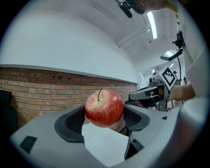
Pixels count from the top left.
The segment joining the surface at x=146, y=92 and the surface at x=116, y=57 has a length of 129.9 cm.
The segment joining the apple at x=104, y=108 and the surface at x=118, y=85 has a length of 121.8 cm.
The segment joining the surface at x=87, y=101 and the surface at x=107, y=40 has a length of 162.1 cm.
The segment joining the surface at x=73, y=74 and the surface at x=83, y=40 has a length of 57.0 cm.
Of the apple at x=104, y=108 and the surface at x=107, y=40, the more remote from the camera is the surface at x=107, y=40.
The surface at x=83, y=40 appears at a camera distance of 60.7 cm.
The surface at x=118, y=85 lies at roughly 122.9 cm from the camera.
